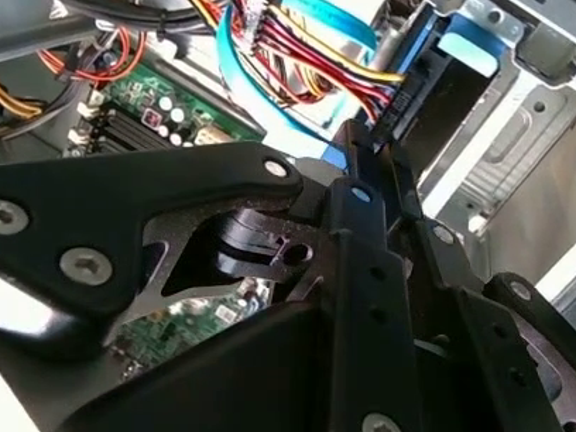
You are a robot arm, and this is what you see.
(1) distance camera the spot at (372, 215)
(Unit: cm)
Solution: It's about 12.0 cm away.
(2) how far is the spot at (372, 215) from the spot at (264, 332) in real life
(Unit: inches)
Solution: Close to 1.8 in.
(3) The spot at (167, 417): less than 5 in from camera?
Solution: yes
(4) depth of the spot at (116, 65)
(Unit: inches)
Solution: Around 12.5 in.
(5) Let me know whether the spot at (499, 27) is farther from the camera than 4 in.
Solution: yes
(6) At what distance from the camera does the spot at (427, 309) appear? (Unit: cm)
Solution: The camera is 10.7 cm from the spot at (427, 309).
